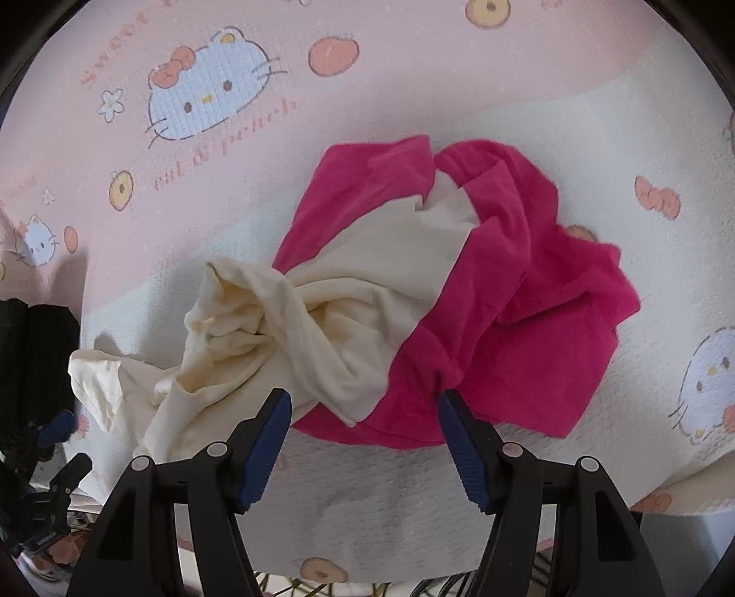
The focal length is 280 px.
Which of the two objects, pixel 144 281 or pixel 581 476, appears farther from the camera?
pixel 144 281

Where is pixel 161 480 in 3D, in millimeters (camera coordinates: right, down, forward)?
(-59, 48, 53)

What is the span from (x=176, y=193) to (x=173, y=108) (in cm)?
13.1

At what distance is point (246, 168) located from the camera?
0.218 metres

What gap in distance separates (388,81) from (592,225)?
23.2cm

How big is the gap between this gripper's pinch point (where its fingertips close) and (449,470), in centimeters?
8.2

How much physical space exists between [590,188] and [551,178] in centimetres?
3.6

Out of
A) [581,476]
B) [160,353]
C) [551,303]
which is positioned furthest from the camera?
[160,353]

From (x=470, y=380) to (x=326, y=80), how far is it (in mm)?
312

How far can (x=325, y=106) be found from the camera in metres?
0.223

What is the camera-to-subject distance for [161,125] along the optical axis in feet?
0.702

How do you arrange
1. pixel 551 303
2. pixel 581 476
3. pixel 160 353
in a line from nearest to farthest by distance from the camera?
pixel 581 476 < pixel 551 303 < pixel 160 353

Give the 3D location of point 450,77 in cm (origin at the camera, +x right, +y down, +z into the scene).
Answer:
(8.3, -23.7, 20.0)

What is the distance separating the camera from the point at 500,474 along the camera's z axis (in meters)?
0.064

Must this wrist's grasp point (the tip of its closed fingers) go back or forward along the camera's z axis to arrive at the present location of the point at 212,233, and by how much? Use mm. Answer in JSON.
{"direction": "forward", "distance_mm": 74}

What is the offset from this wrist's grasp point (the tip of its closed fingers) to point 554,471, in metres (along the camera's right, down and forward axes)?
(0.055, 0.011, -0.068)

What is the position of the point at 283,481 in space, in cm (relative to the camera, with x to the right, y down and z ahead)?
(-5.9, 11.7, 16.5)

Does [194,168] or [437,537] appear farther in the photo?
[194,168]

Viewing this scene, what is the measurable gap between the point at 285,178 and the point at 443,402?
20.4cm

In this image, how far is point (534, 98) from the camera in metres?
0.176

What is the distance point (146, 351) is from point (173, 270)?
76 millimetres

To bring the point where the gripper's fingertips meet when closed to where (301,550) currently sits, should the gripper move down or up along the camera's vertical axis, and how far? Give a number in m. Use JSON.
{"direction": "down", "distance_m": 0.146}

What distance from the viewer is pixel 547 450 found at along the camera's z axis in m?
0.141

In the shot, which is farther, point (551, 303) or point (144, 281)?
point (144, 281)

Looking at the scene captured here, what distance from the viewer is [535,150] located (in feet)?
0.571

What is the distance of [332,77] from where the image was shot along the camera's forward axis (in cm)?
22.1

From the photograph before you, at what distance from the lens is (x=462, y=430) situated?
0.083 m
